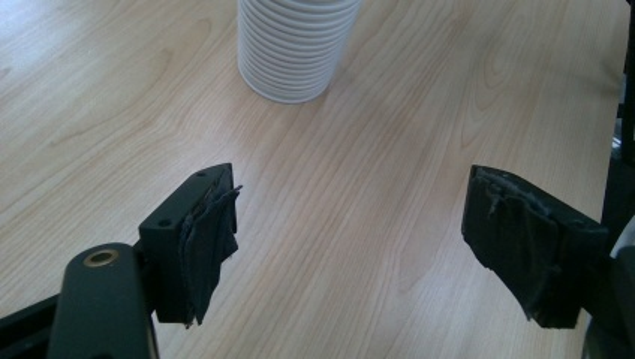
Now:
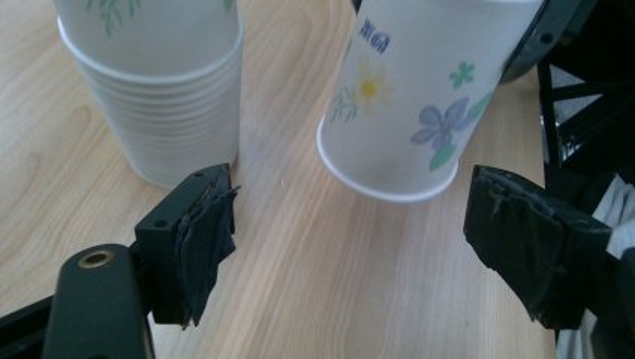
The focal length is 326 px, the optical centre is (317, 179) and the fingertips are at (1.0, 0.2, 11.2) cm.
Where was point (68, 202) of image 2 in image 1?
[189, 94]
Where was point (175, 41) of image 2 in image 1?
out of view
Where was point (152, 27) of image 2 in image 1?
out of view
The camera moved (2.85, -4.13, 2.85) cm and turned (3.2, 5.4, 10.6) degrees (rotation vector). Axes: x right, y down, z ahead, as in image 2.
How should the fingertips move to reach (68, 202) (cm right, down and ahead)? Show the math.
Match in image 1: (189, 94)
Lens distortion: small
Corrected for the turn = (189, 94) rotated by (-3.2, -5.4, -10.6) degrees = (141, 138)
Disparity in x = 141 - 68 = 73 px
Pixels from centre = 141 - 317 = -176 px
Depth = (focal length * move right - pixels from centre * move ahead) / disparity = (326 * 2.85 - (-176) * 2.85) / 73 = (929.1 - (-501.6)) / 73 = 1430.7 / 73 = 19.6 cm
Right of the camera ~ -15.2 cm
Down from the camera ~ 1.4 cm
Offset = (right, down, depth) - fingertips = (-15.2, 1.4, 19.6) - (1.0, 0.2, 11.2) = (-16.2, 1.2, 8.4) cm
Would the fingertips close on that exact spot? no
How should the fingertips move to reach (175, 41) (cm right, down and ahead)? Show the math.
Match in image 1: out of view, so can't triangulate
Estimated depth ~ 11.7 cm
Right of the camera = (x - centre x) * depth / focal length = (175 - 317) * 11.7 / 326 = -5.1 cm
Down from the camera = (y - centre y) * depth / focal length = (41 - 179) * 11.7 / 326 = -5.0 cm
Offset = (right, down, depth) - fingertips = (-5.1, -5.0, 11.7) - (1.0, 0.2, 11.2) = (-6.1, -5.2, 0.5) cm
Would the fingertips close on that exact spot? no
